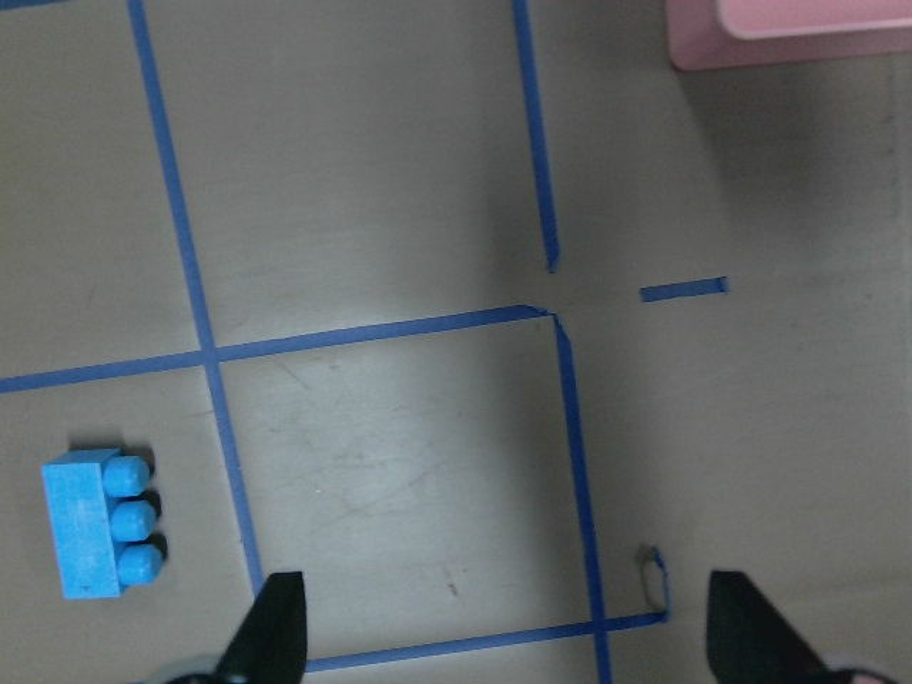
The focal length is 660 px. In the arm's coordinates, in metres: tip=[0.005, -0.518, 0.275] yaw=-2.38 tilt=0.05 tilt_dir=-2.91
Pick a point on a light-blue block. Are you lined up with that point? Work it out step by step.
Light-blue block: at (96, 526)
Going straight down, the gripper lands at: (463, 369)
Error right in the image: about -0.244 m
Error up in the image: about -0.094 m
Image right, in the arm's axes = (cos(yaw), sin(yaw)) = (cos(-2.38), sin(-2.38)) = (-0.724, -0.690)
Image up, in the arm's axes = (-sin(yaw), cos(yaw)) = (0.690, -0.724)
Move = error right * image right + error up * image up = -0.244 * (-0.724, -0.690) + (-0.094) * (0.690, -0.724) = (0.112, 0.236) m
Goal = tip + move = (0.005, -0.518) + (0.112, 0.236) = (0.117, -0.282) m
Length of the move = sqrt(0.112^2 + 0.236^2) = 0.261 m
Lined up (within 0.02 m)? 0.261 >= 0.02, so no
